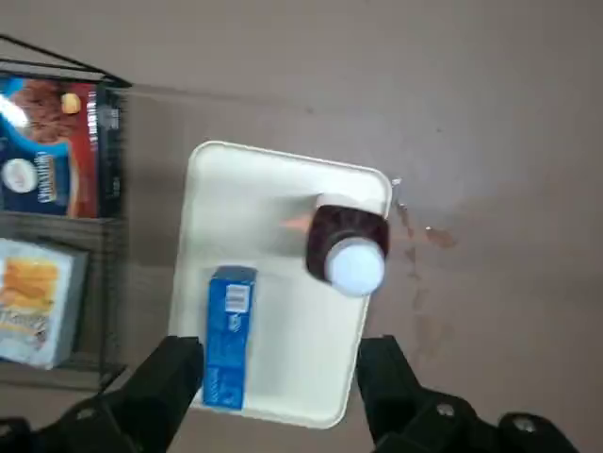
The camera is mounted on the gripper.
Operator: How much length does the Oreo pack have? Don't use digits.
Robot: One hundred eighty-four millimetres
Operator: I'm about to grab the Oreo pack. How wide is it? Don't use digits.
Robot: Fifty-three millimetres
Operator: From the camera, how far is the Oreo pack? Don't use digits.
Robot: Four hundred fifty-four millimetres
